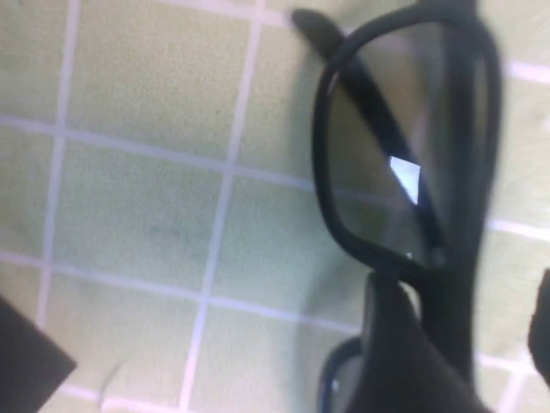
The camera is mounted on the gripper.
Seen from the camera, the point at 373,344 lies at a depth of 79 mm.
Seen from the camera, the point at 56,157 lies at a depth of 164 mm.
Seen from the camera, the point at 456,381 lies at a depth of 68 mm.
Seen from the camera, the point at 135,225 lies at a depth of 167 mm.
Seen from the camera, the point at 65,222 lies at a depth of 169 mm.
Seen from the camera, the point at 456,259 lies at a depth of 154 mm.
